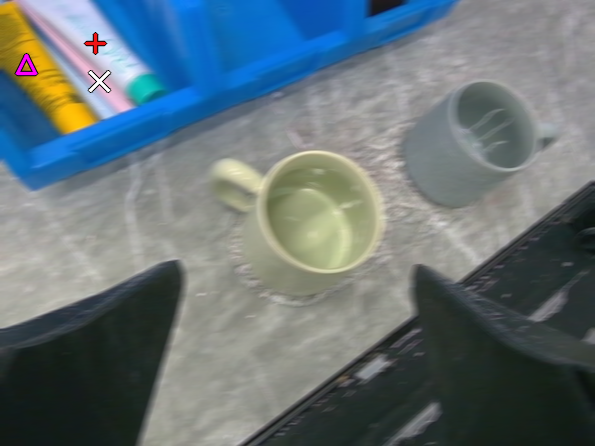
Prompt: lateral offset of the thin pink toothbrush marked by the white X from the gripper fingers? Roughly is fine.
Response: 181mm left

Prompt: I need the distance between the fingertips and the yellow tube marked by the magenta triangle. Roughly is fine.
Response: 315mm

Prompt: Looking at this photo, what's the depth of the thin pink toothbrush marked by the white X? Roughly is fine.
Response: 345mm

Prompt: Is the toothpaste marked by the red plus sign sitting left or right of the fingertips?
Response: left

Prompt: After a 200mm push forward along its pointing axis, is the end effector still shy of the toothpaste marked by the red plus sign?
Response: yep

